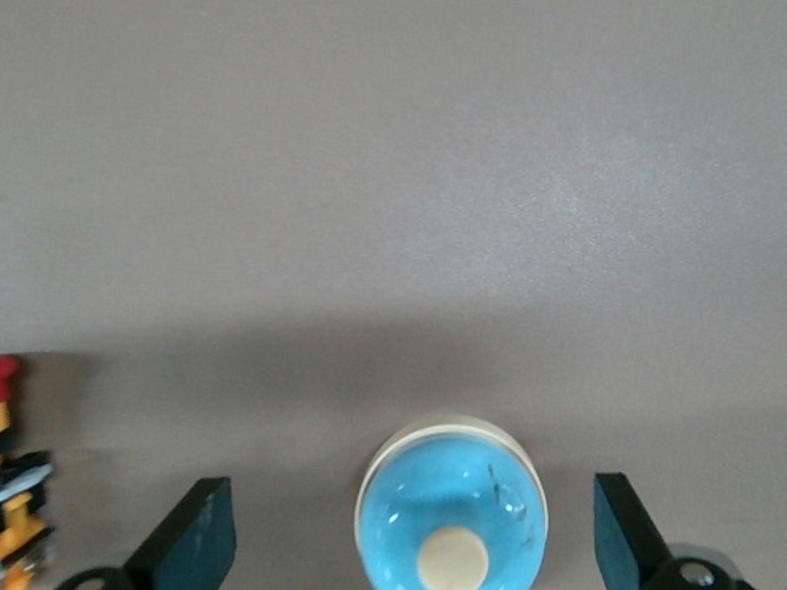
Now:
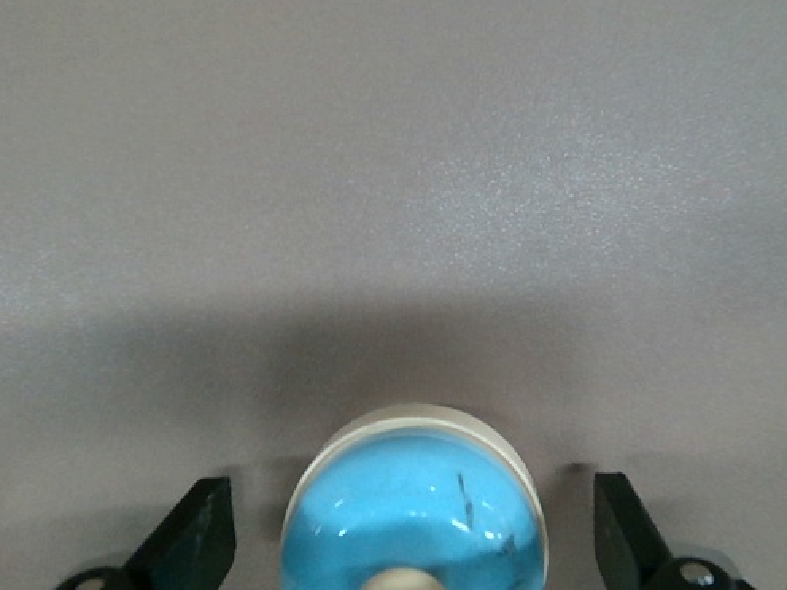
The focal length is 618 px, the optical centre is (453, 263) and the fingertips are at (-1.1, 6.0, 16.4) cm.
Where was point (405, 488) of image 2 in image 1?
[450, 475]
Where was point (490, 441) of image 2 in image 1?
[506, 442]
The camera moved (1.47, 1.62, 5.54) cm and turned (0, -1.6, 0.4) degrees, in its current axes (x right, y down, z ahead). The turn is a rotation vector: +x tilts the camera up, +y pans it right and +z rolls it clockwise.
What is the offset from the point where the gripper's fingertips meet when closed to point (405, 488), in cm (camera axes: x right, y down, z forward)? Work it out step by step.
Match in image 1: (450, 475)
Lens distortion: small
With the camera's turn undone = (450, 475) rotated by (0, 1.6, -0.4) degrees = (469, 475)
Disparity in x = 469 - 405 = 64 px
Pixels from centre = 469 - 453 = 16 px
Depth = (focal length * move right - pixels from centre * move ahead) / disparity = (618 * 1.47 - 16 * 5.54) / 64 = (908.46 - 88.64) / 64 = 819.82 / 64 = 12.8 cm
Right of the camera = (x - centre x) * depth / focal length = (405 - 453) * 12.8 / 618 = -1.0 cm
Down from the camera = (y - centre y) * depth / focal length = (488 - 263) * 12.8 / 618 = 4.7 cm
From the fingertips = (right, down, depth) - fingertips = (-1.0, 4.7, 12.8) - (-1.1, 6.0, 16.4) = (0.1, -1.3, -3.6) cm
Would closing now pinch that exact spot? maybe
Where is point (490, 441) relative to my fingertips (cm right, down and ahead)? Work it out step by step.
Match in image 1: (506, 442)
Lens distortion: small
With the camera's turn undone = (506, 442) rotated by (0, 1.6, -0.4) degrees = (525, 442)
Disparity in x = 525 - 490 = 35 px
Pixels from centre = 525 - 453 = 72 px
Depth = (focal length * move right - pixels from centre * move ahead) / disparity = (618 * 1.47 - 72 * 5.54) / 35 = (908.46 - 398.88) / 35 = 509.58 / 35 = 14.6 cm
Right of the camera = (x - centre x) * depth / focal length = (490 - 453) * 14.6 / 618 = 0.9 cm
Down from the camera = (y - centre y) * depth / focal length = (441 - 263) * 14.6 / 618 = 4.2 cm
From the fingertips = (right, down, depth) - fingertips = (0.9, 4.2, 14.6) - (-1.1, 6.0, 16.4) = (2.0, -1.8, -1.8) cm
Would closing now pinch that exact spot? no
